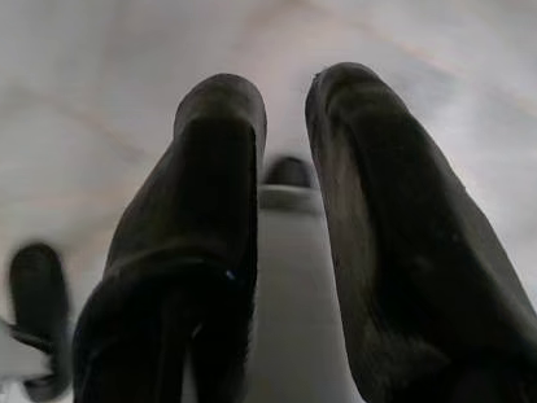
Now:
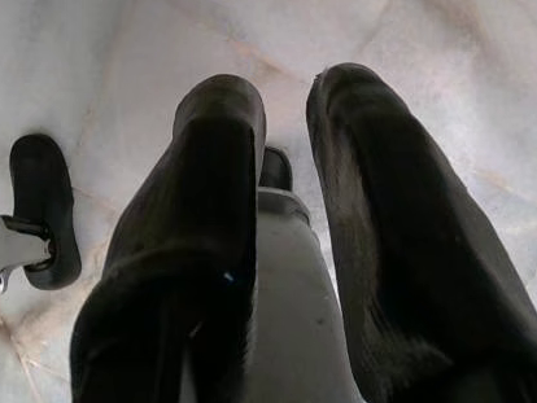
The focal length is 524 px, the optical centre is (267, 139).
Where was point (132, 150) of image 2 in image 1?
[154, 86]
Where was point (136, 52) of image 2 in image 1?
out of view
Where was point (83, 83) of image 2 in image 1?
[103, 20]
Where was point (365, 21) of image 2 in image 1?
out of view
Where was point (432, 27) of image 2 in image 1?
out of view
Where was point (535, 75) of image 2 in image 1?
out of view
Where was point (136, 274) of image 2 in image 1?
on the gripper
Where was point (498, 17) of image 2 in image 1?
out of view
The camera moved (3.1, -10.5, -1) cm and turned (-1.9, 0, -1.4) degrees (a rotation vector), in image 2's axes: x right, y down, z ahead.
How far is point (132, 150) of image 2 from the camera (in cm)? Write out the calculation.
In image 1: (154, 86)
Lens distortion: small
With the camera's turn undone = (154, 86) rotated by (1.9, 0, 1.4) degrees = (155, 66)
Disparity in y = 66 − 150 = -84 px
Pixels from centre = 66 − 139 = -73 px
Depth = (focal length × move down − pixels from centre × move ahead) ÷ disparity = (524 × (-10.5) − (-73) × (-1)) ÷ (-84) = (-5502 − 73) ÷ (-84) = -5575 ÷ (-84) = 66.4 cm
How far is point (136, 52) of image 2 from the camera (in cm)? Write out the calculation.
In image 1: out of view, so can't triangulate
Depth ≈ 65.0 cm
